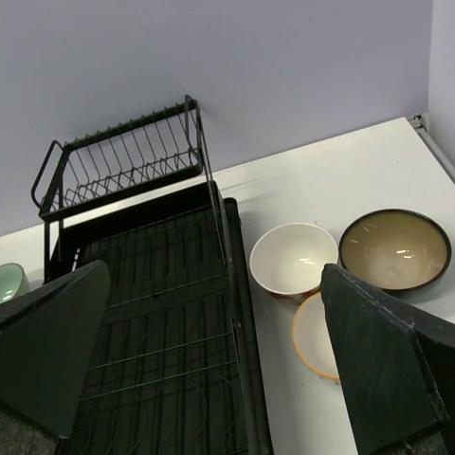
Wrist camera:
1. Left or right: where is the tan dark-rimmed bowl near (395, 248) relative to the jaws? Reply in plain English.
Right, as far as I can tell.
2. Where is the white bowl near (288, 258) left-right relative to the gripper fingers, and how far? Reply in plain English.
9.3 cm right to line up with the white bowl near (288, 258).
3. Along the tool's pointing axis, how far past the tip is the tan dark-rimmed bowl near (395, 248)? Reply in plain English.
Still 20.3 cm.
